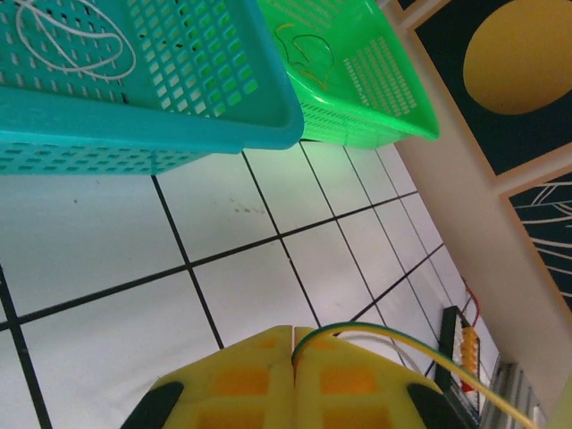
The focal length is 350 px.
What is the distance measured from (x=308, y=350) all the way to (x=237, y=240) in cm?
20.7

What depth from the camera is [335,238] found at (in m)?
0.38

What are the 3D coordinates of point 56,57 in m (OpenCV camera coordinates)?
(-0.148, -0.103, 0.228)

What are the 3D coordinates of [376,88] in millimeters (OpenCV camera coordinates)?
(144, -199, 549)

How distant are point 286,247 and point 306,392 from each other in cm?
25.7

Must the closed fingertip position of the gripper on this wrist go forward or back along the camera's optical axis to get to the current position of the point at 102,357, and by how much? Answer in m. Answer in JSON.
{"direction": "forward", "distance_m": 0.088}

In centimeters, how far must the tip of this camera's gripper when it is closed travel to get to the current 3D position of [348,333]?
25.3

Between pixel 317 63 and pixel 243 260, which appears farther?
pixel 317 63

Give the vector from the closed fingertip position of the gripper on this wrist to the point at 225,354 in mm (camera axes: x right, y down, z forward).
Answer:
(-14, -5, -18)

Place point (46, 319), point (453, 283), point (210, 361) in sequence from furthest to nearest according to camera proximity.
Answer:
point (453, 283) > point (46, 319) > point (210, 361)

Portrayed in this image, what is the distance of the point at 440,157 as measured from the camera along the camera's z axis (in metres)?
0.66

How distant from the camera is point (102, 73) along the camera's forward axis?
0.25 m

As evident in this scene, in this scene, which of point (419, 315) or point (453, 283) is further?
point (453, 283)

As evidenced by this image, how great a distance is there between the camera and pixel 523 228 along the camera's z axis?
59.4 cm

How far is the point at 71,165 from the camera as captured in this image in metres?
0.18

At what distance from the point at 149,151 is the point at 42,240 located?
74mm

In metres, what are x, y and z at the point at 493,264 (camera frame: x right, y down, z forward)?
(0.374, 0.087, 0.626)

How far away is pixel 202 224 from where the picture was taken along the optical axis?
0.861 ft

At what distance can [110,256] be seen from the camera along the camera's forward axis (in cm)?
20.6

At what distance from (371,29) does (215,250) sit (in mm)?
467

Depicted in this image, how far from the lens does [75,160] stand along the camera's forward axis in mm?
176

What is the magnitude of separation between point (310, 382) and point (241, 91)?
196 millimetres

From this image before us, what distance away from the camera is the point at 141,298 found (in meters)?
0.21

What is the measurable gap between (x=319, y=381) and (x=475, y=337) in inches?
19.42

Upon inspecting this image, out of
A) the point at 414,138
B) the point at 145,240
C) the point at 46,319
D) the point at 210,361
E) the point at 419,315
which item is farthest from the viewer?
the point at 414,138

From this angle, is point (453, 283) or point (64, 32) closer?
point (64, 32)

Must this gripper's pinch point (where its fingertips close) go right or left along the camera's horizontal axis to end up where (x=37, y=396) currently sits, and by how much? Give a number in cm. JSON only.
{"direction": "left", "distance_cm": 11.3}
